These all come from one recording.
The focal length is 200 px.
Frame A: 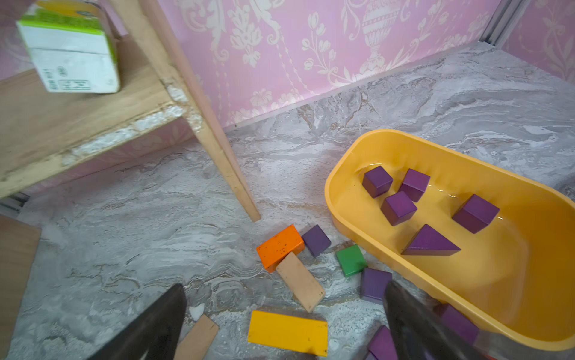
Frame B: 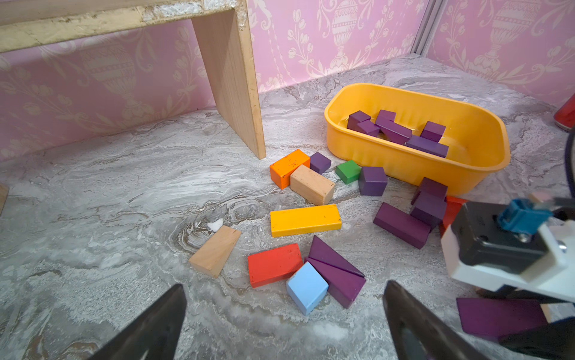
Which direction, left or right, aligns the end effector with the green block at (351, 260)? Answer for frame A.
I'm going with right.
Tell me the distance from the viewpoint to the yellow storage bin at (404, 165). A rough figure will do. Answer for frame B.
Roughly 11 inches from the viewpoint.
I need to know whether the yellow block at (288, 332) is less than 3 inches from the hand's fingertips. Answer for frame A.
no
